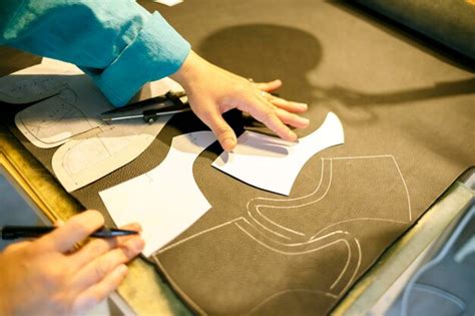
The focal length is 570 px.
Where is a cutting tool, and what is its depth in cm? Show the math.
Location: (150, 108)
Edge pixels: (100, 117), (187, 100)
Size in the image = √((187 - 100)² + (117 - 100)²) = 89 px
Real size ≈ 11.6 cm
Distance = focal length × real size / size in the image = 570 × 11.6 / 89 = 74.3 cm
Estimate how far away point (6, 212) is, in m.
0.980
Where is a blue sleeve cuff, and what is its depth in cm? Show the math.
Location: (142, 61)
Edge pixels: (102, 92), (177, 33)
Size in the image = √((177 - 102)² + (92 - 33)²) = 95 px
Real size ≈ 12.2 cm
Distance = focal length × real size / size in the image = 570 × 12.2 / 95 = 73.2 cm
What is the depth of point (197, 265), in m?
0.600
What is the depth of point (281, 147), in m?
0.718
